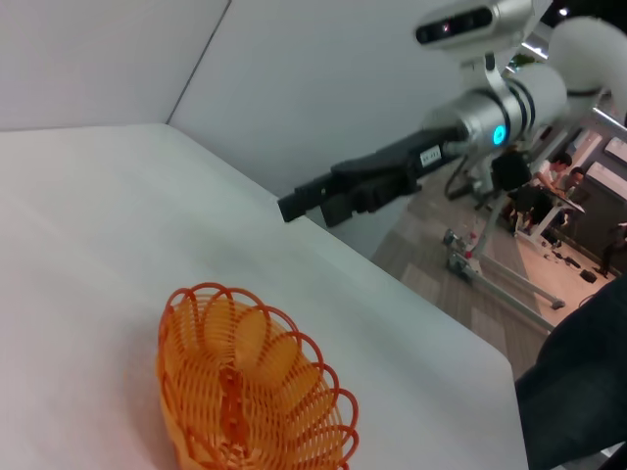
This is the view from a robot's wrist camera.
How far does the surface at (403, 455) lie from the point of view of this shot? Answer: 17.9 in
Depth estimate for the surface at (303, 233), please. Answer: 29.6 in
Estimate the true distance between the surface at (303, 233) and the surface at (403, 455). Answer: 13.8 in
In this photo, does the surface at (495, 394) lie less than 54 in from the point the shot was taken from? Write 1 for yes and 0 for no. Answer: 1
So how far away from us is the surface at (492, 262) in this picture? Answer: 162.6 in
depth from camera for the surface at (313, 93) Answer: 31.0 in
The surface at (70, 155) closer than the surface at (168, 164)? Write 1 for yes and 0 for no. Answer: 1
